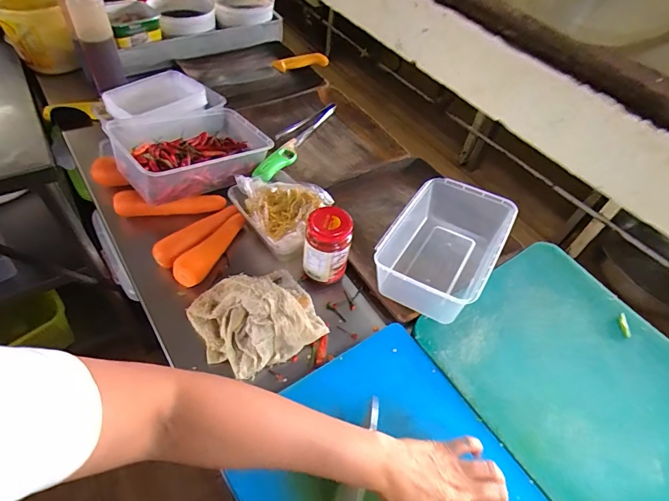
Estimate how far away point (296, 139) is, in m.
0.818
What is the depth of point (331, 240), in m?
0.592
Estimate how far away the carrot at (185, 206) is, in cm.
70.7
